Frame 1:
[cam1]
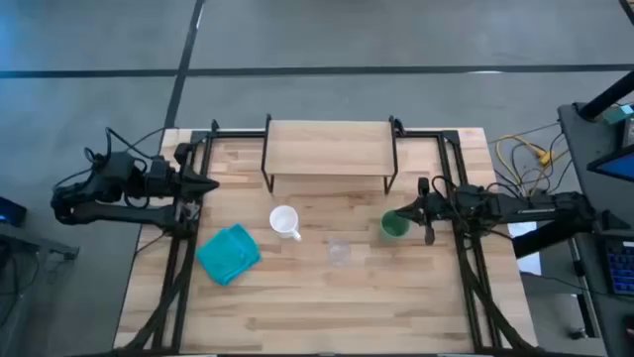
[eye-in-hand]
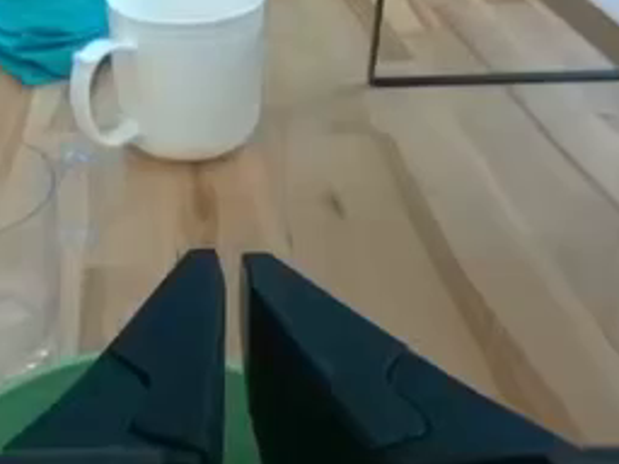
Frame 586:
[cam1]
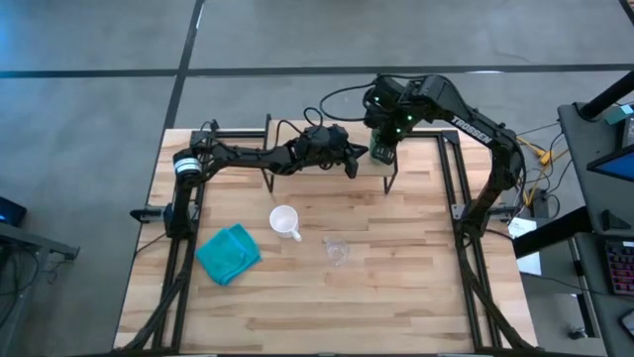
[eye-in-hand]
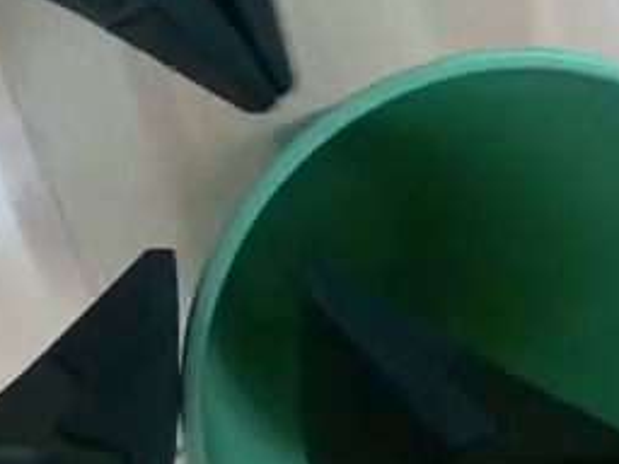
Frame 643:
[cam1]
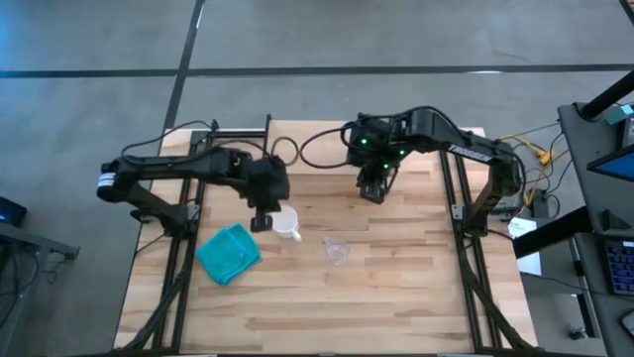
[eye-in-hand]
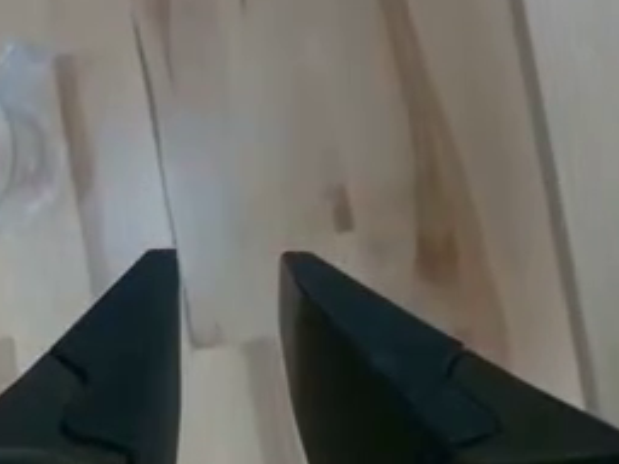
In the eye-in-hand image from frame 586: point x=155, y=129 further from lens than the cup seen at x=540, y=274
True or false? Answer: true
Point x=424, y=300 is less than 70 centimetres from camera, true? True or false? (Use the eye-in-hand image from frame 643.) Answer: true
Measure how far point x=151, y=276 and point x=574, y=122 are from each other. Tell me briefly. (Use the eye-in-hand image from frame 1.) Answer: About 28.7 centimetres.
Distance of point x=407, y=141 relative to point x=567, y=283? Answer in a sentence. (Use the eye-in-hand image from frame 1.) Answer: It's about 13.3 centimetres.
